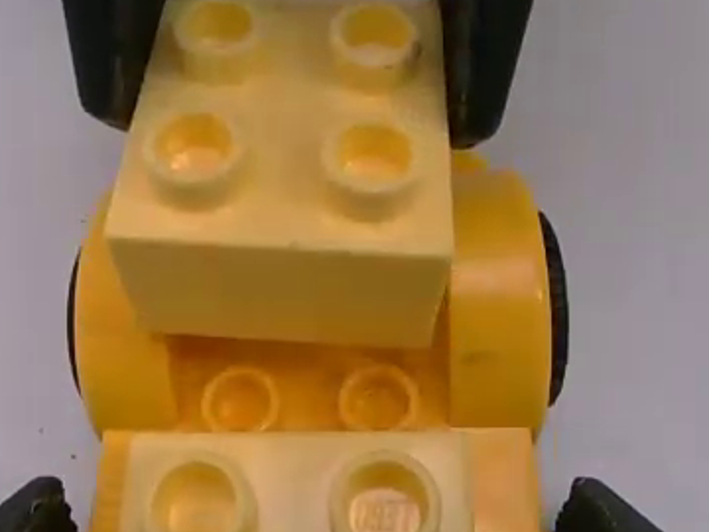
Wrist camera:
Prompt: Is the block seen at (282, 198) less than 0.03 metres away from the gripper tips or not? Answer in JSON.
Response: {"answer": false}

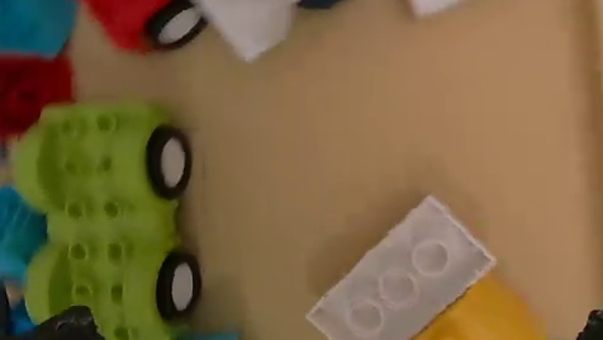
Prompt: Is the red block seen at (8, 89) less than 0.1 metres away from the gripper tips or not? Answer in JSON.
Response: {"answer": false}

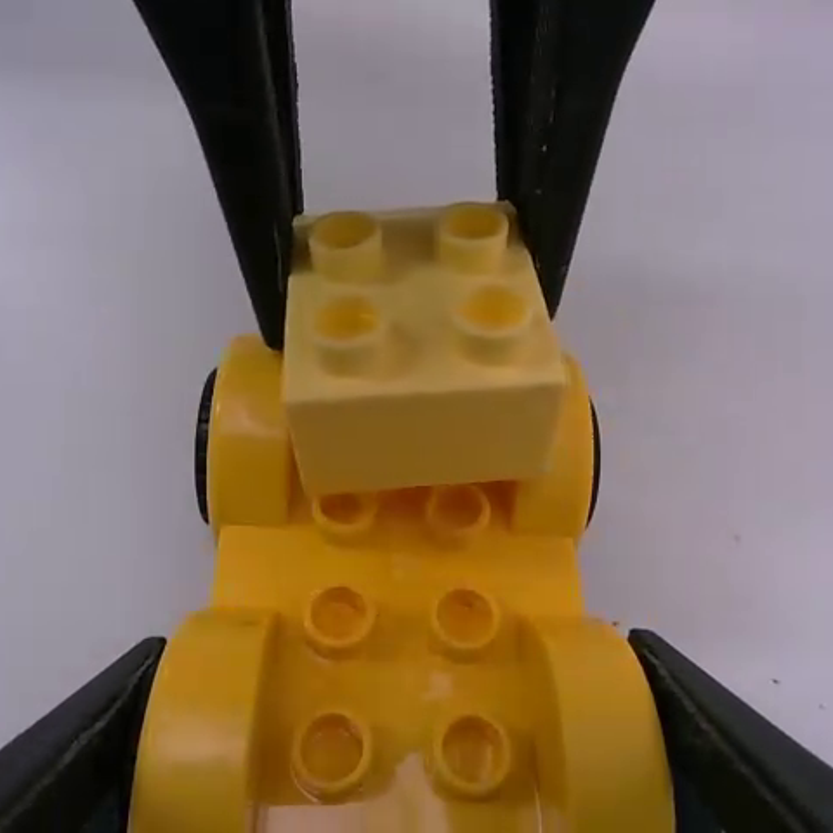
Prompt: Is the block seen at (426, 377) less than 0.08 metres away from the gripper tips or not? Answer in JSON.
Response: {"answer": true}

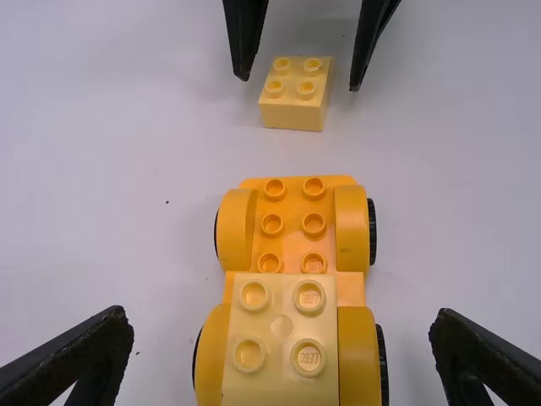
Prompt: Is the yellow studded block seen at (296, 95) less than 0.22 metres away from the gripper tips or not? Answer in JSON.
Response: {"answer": true}

